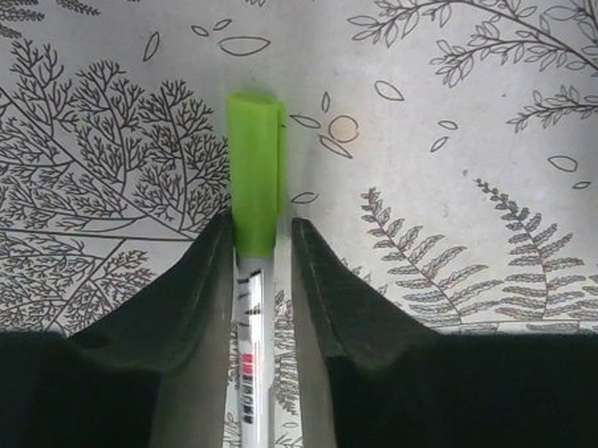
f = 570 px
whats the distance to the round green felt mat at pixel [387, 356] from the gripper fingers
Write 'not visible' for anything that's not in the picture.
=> not visible
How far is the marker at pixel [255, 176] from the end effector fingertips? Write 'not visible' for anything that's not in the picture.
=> Close to 1.7 cm.
